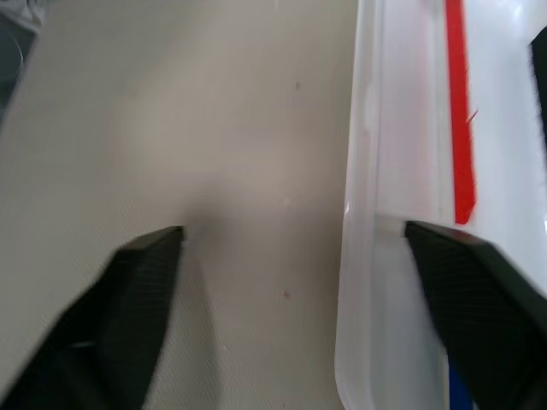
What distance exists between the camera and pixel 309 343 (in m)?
0.10

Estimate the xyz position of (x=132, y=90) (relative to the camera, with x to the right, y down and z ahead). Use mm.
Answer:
(-50, -42, 124)

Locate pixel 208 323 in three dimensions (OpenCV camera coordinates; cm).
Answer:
(-1.7, 3.4, 9.6)

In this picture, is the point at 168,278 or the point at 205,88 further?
the point at 205,88

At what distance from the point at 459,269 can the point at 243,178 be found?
0.225 feet

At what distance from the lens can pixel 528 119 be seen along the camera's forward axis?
0.393 feet

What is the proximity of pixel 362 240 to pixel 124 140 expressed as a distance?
0.286 feet

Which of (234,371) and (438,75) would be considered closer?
(234,371)

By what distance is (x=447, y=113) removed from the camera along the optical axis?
4.69 inches

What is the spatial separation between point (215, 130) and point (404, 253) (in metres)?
0.07

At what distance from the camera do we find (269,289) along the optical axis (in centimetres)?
10.1

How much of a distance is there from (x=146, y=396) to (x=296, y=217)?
0.208 ft

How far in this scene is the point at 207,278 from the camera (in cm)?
10.1

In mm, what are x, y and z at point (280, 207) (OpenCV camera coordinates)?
(4, 1, 111)

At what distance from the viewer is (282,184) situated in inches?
4.46

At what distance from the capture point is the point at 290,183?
11.3 centimetres

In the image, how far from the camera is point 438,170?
0.11m

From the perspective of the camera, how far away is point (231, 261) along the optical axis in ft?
0.34

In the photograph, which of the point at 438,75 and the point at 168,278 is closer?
the point at 168,278

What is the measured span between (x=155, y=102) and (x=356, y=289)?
9.5 centimetres
